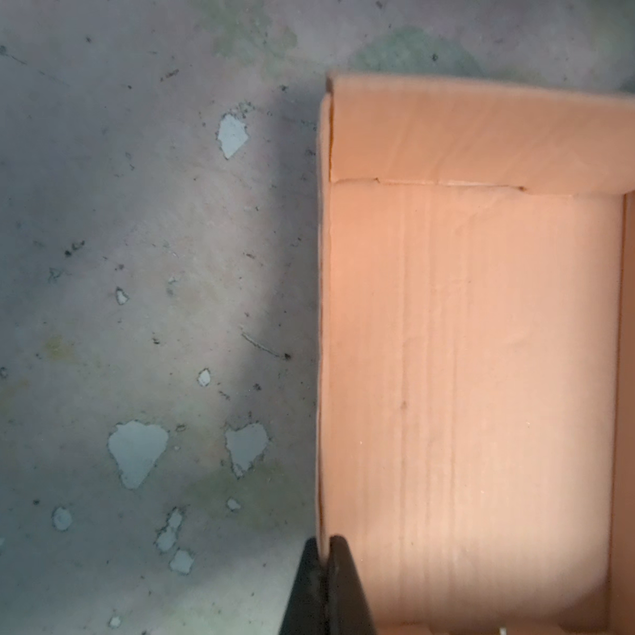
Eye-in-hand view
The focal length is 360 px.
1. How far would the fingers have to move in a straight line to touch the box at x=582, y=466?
around 9.6cm
